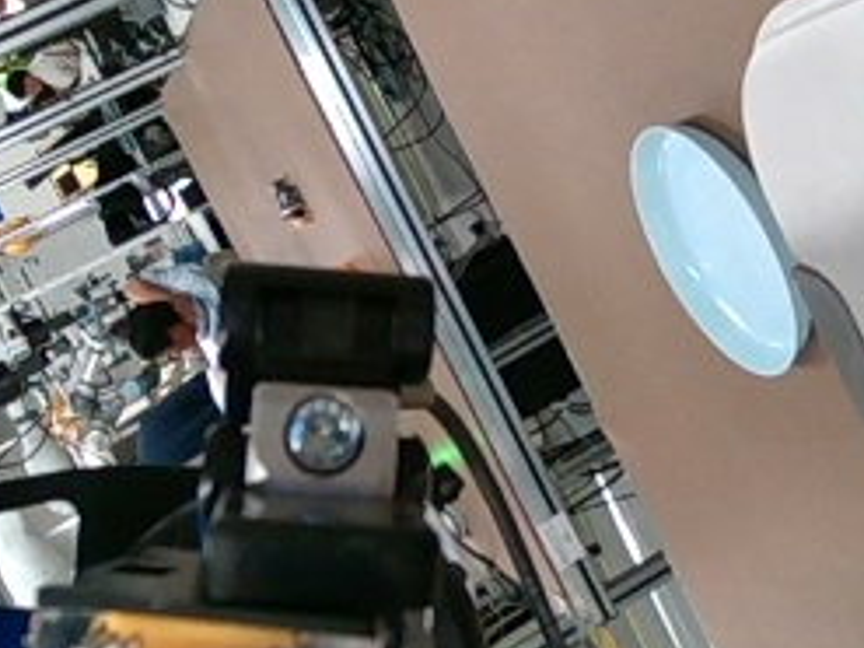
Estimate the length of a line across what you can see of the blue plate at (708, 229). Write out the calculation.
True size ~ 17.9 cm
Edge pixels: (661, 127), (779, 373)
Size in the image = sqrt((779 - 661)**2 + (373 - 127)**2) = 273 px
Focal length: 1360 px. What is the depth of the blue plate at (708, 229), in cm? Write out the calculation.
Distance = focal length * true size / size in the image = 1360 * 17.9 / 273 = 89.2 cm
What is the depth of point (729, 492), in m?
1.158
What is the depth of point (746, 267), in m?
0.873
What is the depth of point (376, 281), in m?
0.175
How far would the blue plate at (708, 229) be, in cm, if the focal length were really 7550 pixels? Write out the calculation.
Distance = focal length * true size / size in the image = 7550 * 17.9 / 273 = 495.0 cm
